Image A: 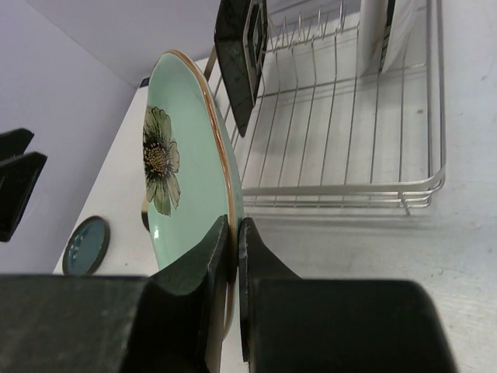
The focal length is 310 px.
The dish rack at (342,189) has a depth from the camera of 10.9 inches.
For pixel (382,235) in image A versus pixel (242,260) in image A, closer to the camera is pixel (242,260) in image A.
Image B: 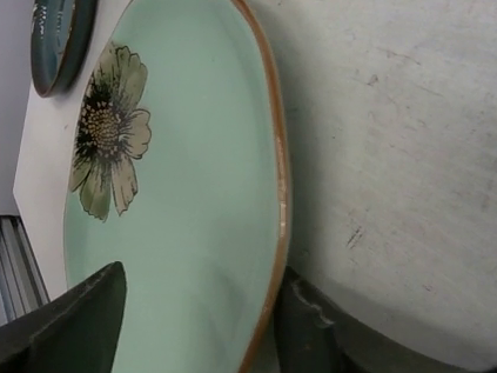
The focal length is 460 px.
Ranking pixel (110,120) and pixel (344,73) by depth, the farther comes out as pixel (110,120).
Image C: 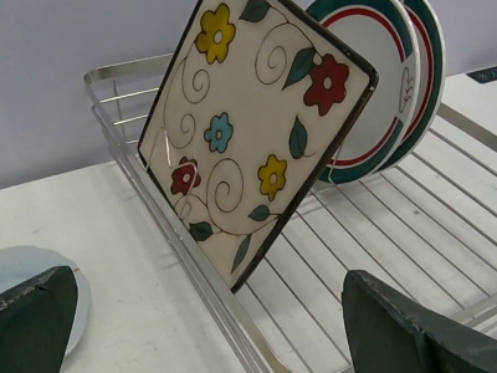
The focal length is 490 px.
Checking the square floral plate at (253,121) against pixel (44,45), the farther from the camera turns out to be pixel (44,45).
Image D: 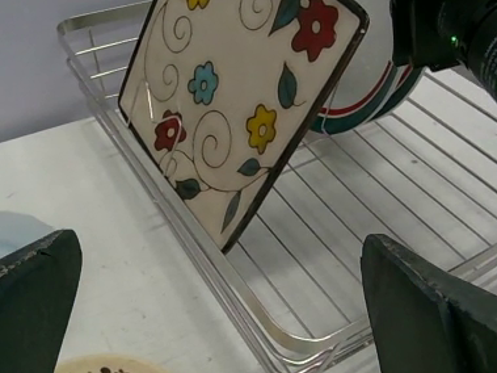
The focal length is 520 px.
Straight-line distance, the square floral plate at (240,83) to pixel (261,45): 1.3 inches.
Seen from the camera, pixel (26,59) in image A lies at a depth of 26.6 inches.
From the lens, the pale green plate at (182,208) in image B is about 7.6 inches away.
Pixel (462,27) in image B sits 4.6 inches from the camera.
